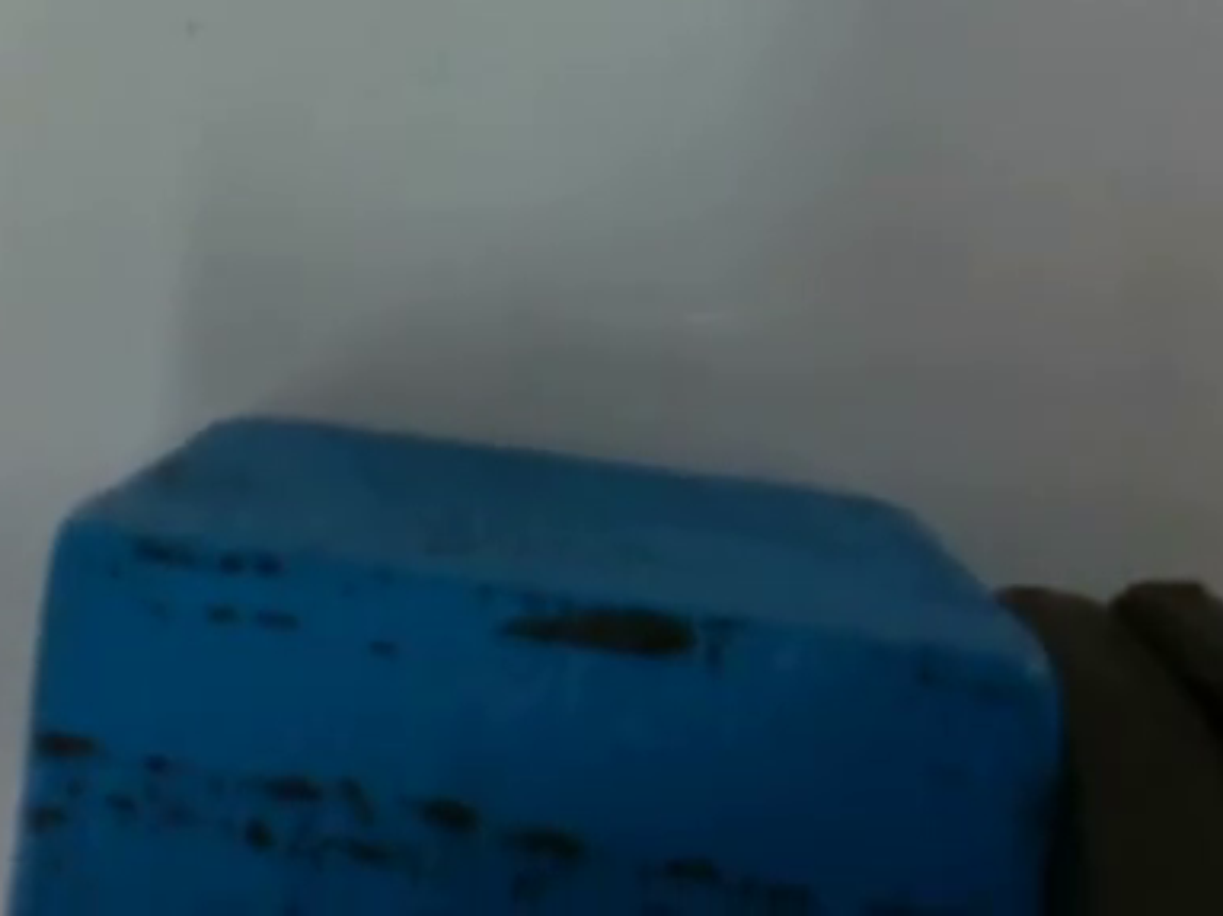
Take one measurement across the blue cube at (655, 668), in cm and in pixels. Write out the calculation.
Actual size ≈ 5.4 cm
Endpoints: (36, 668), (1048, 668)
Apparent size = 1048 - 36 = 1012 px
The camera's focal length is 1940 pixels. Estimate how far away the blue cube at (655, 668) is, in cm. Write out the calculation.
Depth = focal length × actual size / apparent size = 1940 × 5.4 / 1012 = 10.4 cm
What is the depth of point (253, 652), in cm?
10.6
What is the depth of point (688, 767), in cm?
10.0
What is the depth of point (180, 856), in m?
0.105
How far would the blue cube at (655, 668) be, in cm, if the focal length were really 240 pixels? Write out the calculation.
Depth = focal length × actual size / apparent size = 240 × 5.4 / 1012 = 1.3 cm
